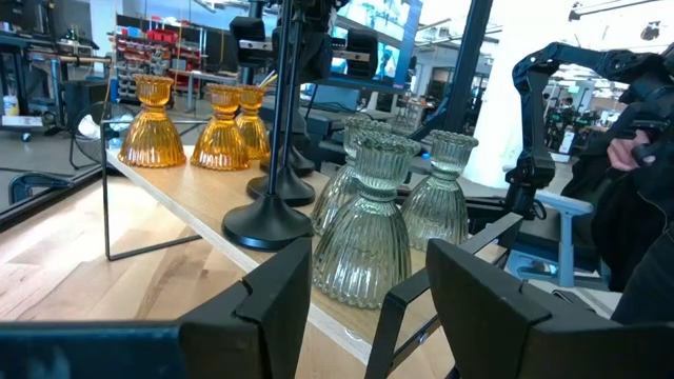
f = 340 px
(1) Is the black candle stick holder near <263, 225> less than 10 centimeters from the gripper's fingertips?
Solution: no
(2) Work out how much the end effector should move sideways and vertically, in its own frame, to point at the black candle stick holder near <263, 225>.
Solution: 7.4 centimeters left, then 6.7 centimeters down
